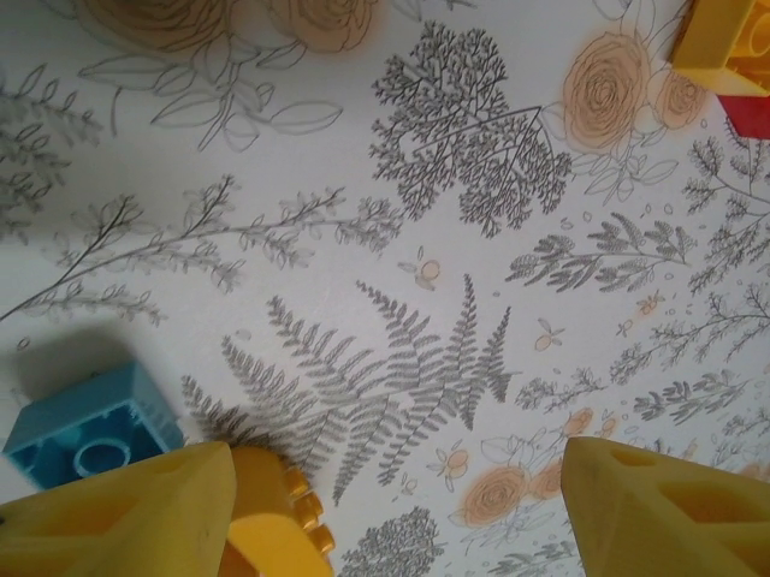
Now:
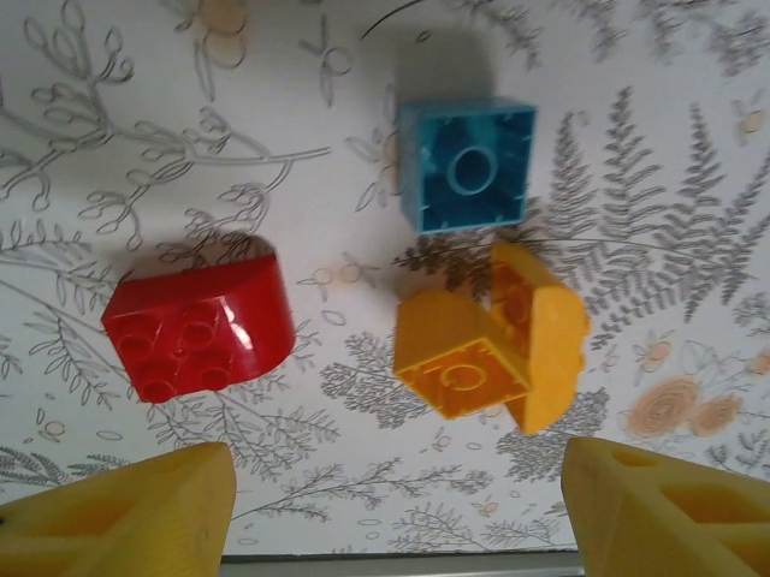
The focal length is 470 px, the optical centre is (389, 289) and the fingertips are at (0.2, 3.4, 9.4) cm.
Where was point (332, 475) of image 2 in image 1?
out of view
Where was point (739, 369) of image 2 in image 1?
[555, 438]
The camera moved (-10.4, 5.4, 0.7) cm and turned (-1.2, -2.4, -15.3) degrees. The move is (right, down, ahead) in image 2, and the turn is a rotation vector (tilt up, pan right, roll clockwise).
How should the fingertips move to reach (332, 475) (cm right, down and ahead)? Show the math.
In image 1: out of view, so can't triangulate
Estimated depth: about 20.2 cm
Right of the camera = (x - centre x) * depth / focal length = (332 - 389) * 20.2 / 470 = -2.4 cm
Down from the camera = (y - centre y) * depth / focal length = (475 - 289) * 20.2 / 470 = 8.0 cm
From the fingertips = (right, down, depth) - fingertips = (-2.4, 8.0, 20.2) - (0.2, 3.4, 9.4) = (-2.6, 4.6, 10.8) cm
Would the fingertips close on that exact spot? no
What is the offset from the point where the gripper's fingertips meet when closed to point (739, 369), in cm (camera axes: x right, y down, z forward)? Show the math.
In image 1: (555, 438)
Lens distortion: small
Corrected for the turn = (555, 438) rotated by (1.2, 2.4, 15.3) degrees = (531, 471)
Disparity in x = 531 - 739 = -208 px
Pixels from centre = 531 - 389 = 142 px
Depth = (focal length * move right - pixels from centre * move ahead) / disparity = (470 * (-10.4) - 142 * 0.7) / (-208) = (-4888 - 99.4) / (-208) = -4987.4 / (-208) = 24.0 cm
Right of the camera: about 18.1 cm
Down from the camera: about 4.2 cm
From the fingertips = (right, down, depth) - fingertips = (18.1, 4.2, 24.0) - (0.2, 3.4, 9.4) = (17.9, 0.8, 14.6) cm
Would the fingertips close on that exact spot? no
